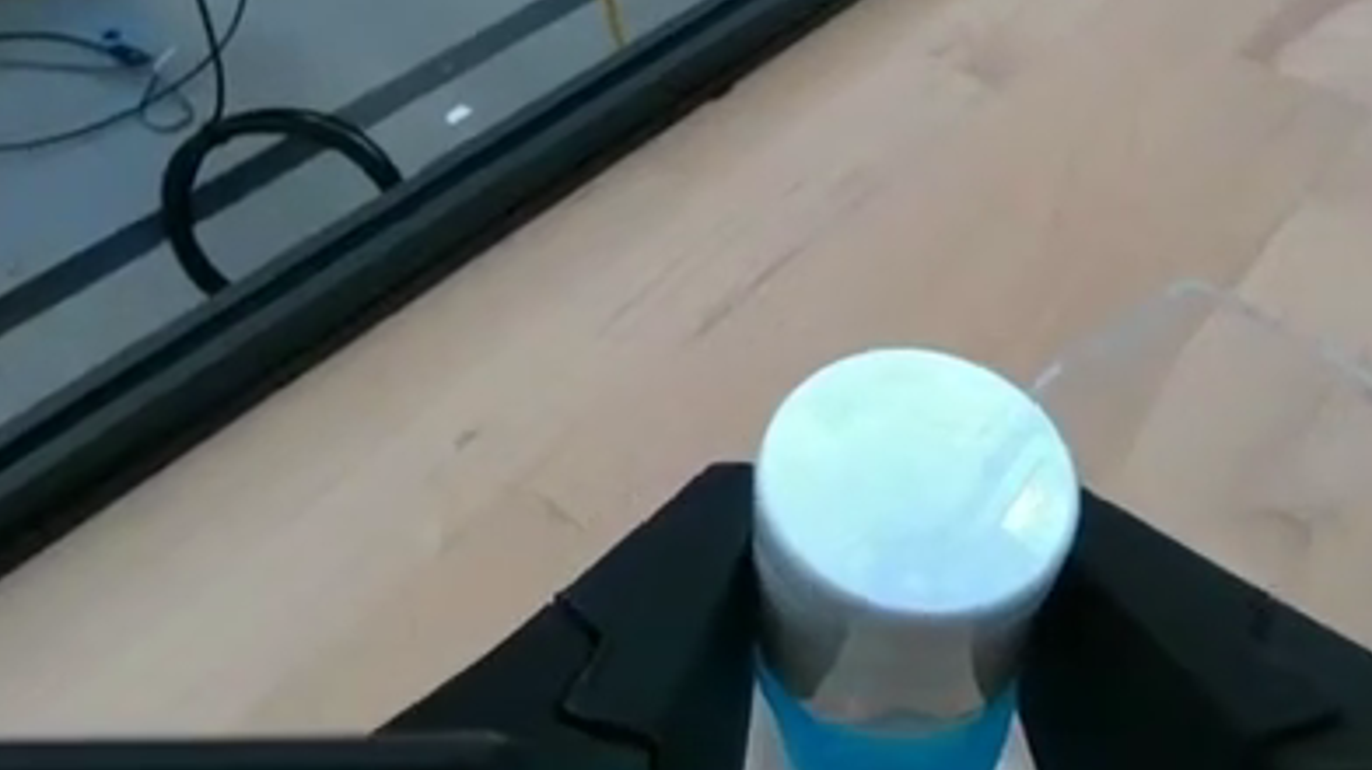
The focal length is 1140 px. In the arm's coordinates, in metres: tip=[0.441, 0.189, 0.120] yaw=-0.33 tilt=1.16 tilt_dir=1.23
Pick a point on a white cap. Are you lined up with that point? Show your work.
White cap: pixel (915, 467)
Spot straight below the gripper: (870, 499)
Gap right in the picture ~ 0.001 m
Gap up in the picture ~ -0.012 m, after correcting for the viewing angle (in raw pixels, the point is above the landing spot)
Picture right, in the arm's axes = (cos(yaw), sin(yaw)) = (cos(-0.33), sin(-0.33)) = (0.946, -0.324)
Picture up, in the arm's axes = (-sin(yaw), cos(yaw)) = (0.324, 0.946)
Move = gap right * picture right + gap up * picture up = 0.001 * (0.946, -0.324) + (-0.012) * (0.324, 0.946) = (-0.003, -0.012) m
New position = tip + move = (0.441, 0.189) + (-0.003, -0.012) = (0.438, 0.177) m
Distance to move = sqrt((-0.003)**2 + (-0.012)**2) = 0.012 m
Lined up (within 0.02 m)? 0.012 < 0.02, so yes
